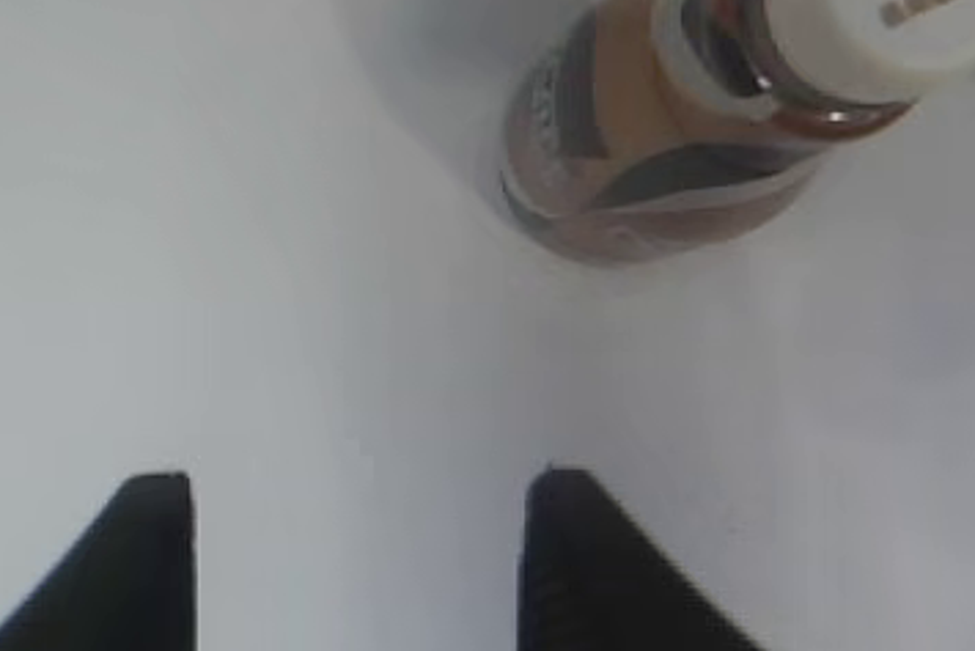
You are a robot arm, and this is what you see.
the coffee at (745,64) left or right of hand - Right.
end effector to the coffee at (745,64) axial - 12 cm.
